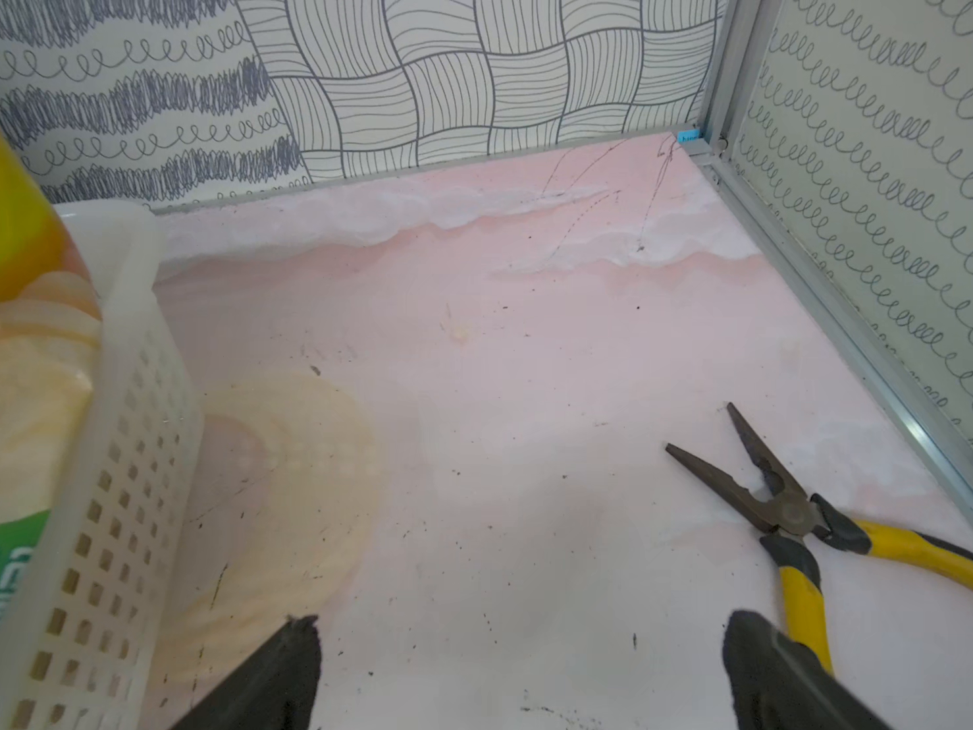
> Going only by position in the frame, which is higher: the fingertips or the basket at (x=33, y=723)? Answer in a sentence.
The fingertips are higher in the frame.
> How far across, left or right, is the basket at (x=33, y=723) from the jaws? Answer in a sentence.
Laterally, the basket lies away from the gripper tips by 13.0 cm to the left.
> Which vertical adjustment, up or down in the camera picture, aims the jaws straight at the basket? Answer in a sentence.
In the camera picture, the vertical way to aim at the basket is down.
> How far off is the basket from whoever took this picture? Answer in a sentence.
Along the camera's viewing axis, the basket is 11.8 cm out.
